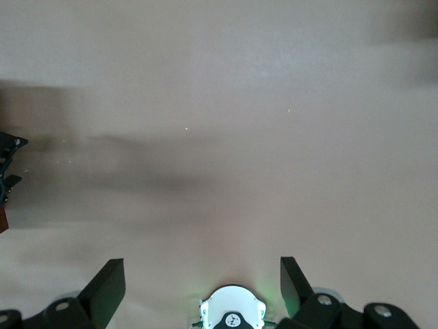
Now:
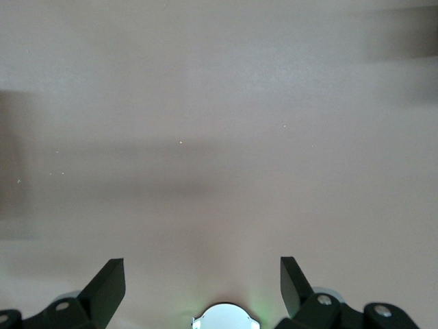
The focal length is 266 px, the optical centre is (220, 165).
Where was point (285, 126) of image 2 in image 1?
[289, 110]
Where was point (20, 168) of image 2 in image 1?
[27, 157]
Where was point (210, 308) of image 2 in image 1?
[217, 290]
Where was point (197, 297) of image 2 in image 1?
[204, 280]
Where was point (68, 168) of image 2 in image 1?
[75, 156]
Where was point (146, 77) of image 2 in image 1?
[150, 63]
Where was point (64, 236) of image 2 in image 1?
[73, 223]
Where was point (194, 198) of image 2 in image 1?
[200, 183]
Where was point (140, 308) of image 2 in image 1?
[149, 292]
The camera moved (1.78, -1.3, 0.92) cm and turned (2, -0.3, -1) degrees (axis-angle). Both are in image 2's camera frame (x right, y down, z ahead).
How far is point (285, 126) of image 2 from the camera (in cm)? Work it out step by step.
In image 1: (289, 110)
Lens distortion: small
Corrected for the turn = (289, 110) rotated by (-2, 0.3, 1) degrees = (291, 121)
Shift in x = 291 - 285 = 6 px, too small to triangulate
Depth by eye ≈ 62.2 cm
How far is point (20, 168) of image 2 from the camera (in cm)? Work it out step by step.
In image 1: (27, 157)
Lens distortion: small
Corrected for the turn = (27, 157) rotated by (-2, 0.3, 1) degrees = (29, 163)
Shift in x = 29 - 20 = 9 px, too small to triangulate
Depth by eye ≈ 68.3 cm
